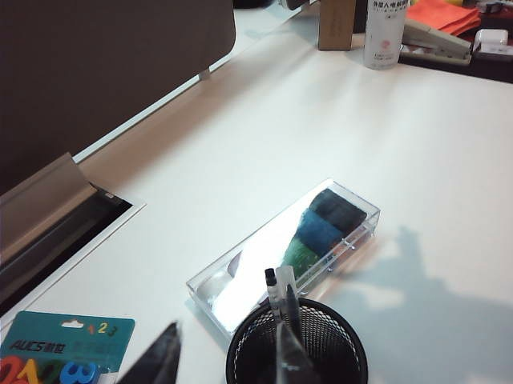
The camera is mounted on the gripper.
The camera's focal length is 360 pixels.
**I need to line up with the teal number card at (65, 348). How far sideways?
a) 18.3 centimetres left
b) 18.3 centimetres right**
a

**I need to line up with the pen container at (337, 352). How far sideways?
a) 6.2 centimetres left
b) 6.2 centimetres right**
b

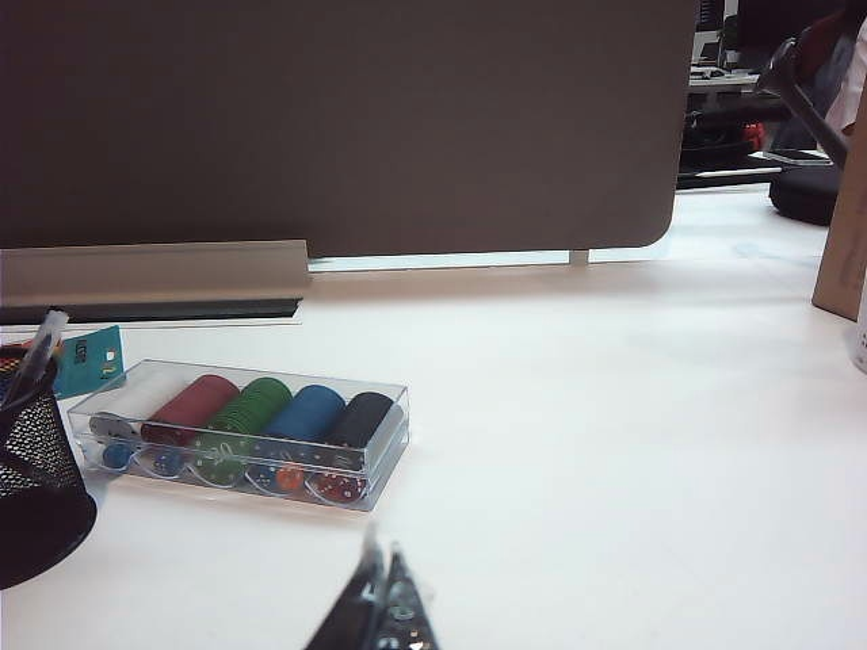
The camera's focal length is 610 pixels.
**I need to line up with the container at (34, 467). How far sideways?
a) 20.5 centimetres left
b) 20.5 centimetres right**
a

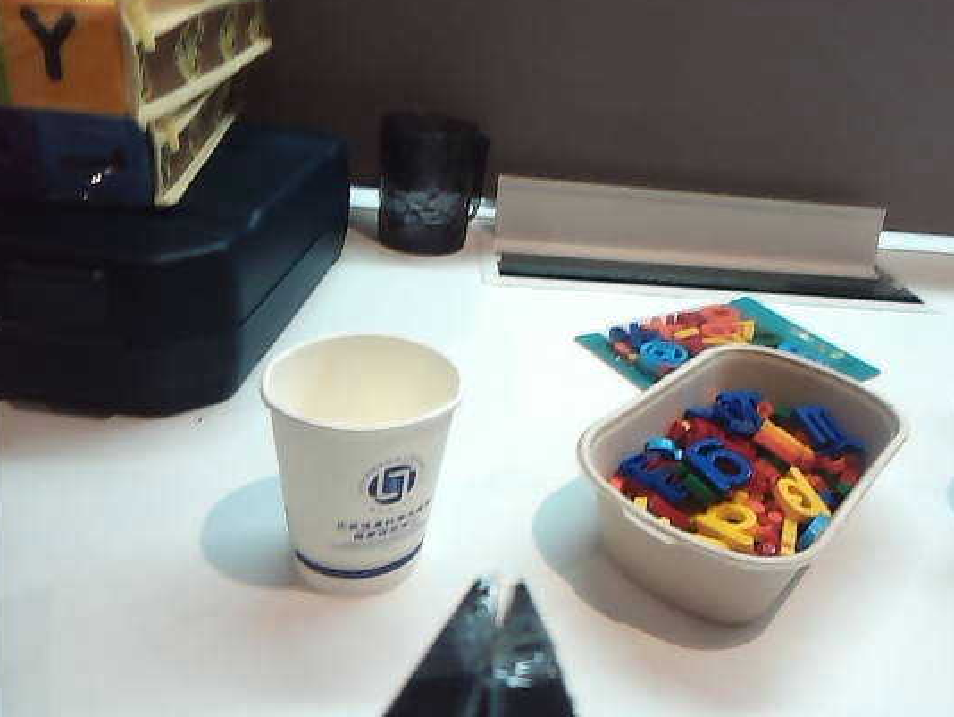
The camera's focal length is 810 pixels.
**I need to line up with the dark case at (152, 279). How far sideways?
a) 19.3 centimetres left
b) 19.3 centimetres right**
a

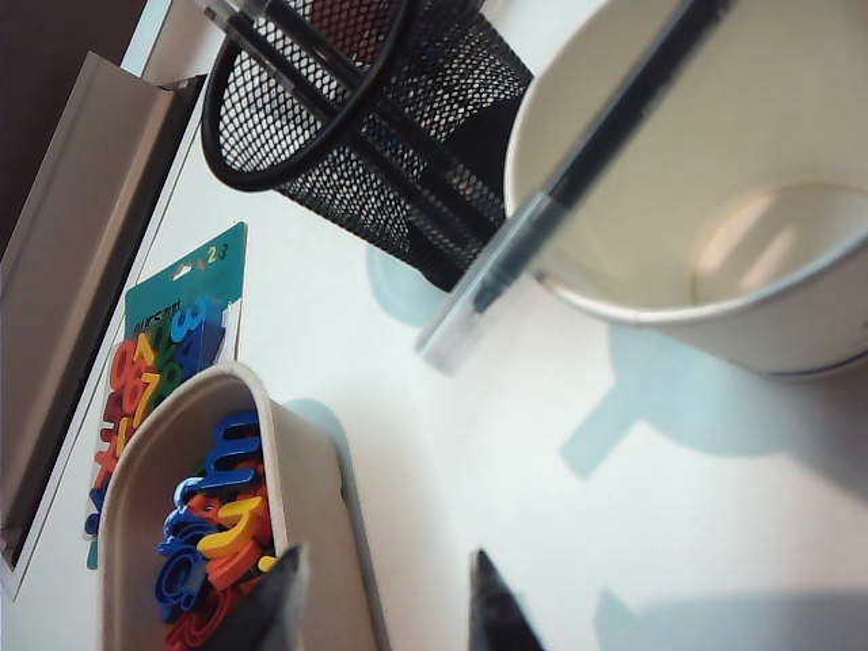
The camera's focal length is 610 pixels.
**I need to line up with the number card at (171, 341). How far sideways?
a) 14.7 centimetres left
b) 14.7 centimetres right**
a

